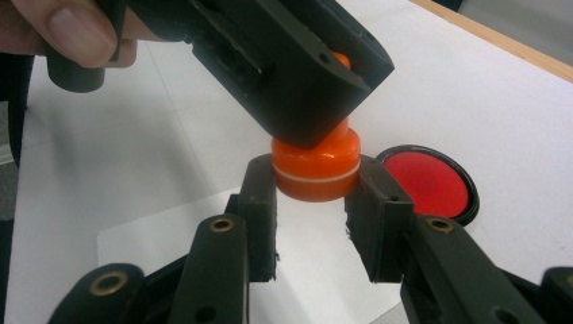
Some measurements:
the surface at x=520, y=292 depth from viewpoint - 6.1 centimeters
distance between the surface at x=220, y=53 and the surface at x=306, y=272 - 12.6 centimeters
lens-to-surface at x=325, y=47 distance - 6.8 centimeters
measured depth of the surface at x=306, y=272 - 15.8 centimeters
